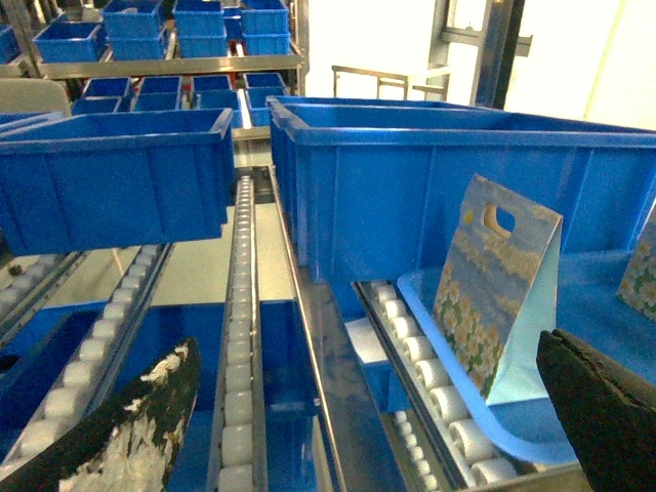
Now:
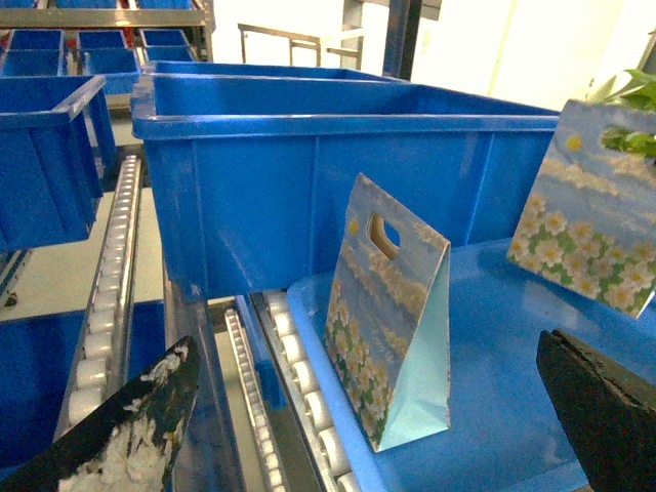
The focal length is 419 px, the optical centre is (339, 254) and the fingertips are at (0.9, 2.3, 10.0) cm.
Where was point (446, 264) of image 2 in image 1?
[558, 235]
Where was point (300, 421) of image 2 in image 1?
[412, 382]
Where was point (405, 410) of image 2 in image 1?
[511, 372]
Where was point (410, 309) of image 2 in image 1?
[523, 275]
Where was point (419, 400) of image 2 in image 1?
[523, 366]
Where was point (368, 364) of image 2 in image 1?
[478, 331]
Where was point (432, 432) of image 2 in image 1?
[534, 397]
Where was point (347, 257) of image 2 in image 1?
[460, 244]
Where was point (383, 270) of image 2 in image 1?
[497, 248]
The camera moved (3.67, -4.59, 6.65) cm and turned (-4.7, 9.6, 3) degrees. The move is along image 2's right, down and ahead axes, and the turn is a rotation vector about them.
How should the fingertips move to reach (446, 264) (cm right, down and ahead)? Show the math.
Match in image 1: (558, 235)
Lens distortion: small
Without the rotation = (558, 235) rotated by (4.7, -9.6, -3) degrees = (474, 194)
Shift in y = 194 - 264 = -70 px
Pixels from centre = 194 - 254 = -60 px
Depth = (focal length * move down - pixels from centre * move ahead) / shift = (419 * (-4.59) - (-60) * 6.65) / (-70) = (-1923.21 - (-399)) / (-70) = -1524.21 / (-70) = 21.8 cm
Right of the camera = (x - centre x) * depth / focal length = (446 - 339) * 21.8 / 419 = 5.6 cm
Down from the camera = (y - centre y) * depth / focal length = (264 - 254) * 21.8 / 419 = 0.5 cm
From the fingertips = (right, down, depth) - fingertips = (5.6, 0.5, 21.8) - (0.9, 2.3, 10.0) = (4.7, -1.8, 11.8) cm
Would the fingertips close on that exact spot? no
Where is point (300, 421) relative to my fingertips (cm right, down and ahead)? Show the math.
Match in image 1: (412, 382)
Lens distortion: small
Without the rotation = (412, 382) rotated by (4.7, -9.6, -3) degrees = (346, 341)
Shift in y = 341 - 421 = -80 px
Pixels from centre = 341 - 254 = 87 px
Depth = (focal length * move down - pixels from centre * move ahead) / shift = (419 * (-4.59) - 87 * 6.65) / (-80) = (-1923.21 - 578.55) / (-80) = -2501.76 / (-80) = 31.3 cm
Right of the camera: about -2.9 cm
Down from the camera: about 12.6 cm
From the fingertips = (right, down, depth) - fingertips = (-2.9, 12.6, 31.3) - (0.9, 2.3, 10.0) = (-3.8, 10.3, 21.3) cm
Would the fingertips close on that exact spot? no
